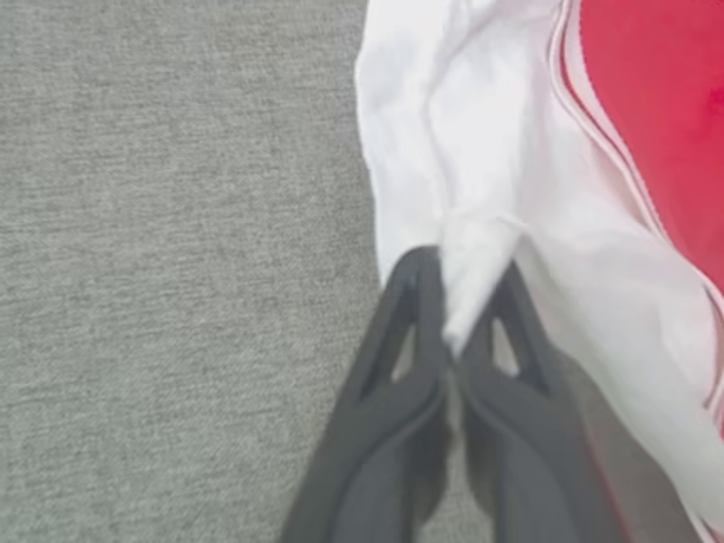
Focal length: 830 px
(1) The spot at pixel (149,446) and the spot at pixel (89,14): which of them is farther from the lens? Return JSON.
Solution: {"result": "spot at pixel (89,14)"}
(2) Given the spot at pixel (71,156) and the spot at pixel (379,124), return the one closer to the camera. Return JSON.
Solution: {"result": "spot at pixel (379,124)"}
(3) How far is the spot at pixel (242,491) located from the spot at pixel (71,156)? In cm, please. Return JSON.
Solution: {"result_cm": 8.8}
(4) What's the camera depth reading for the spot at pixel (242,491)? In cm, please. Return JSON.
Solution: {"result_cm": 18.4}
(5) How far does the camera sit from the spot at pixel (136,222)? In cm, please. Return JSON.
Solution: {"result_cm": 20.0}
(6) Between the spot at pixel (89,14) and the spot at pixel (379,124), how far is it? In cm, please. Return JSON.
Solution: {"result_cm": 11.4}
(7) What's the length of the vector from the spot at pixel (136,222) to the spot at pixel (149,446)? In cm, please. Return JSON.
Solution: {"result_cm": 5.1}
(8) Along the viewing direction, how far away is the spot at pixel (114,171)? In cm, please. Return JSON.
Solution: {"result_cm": 20.4}
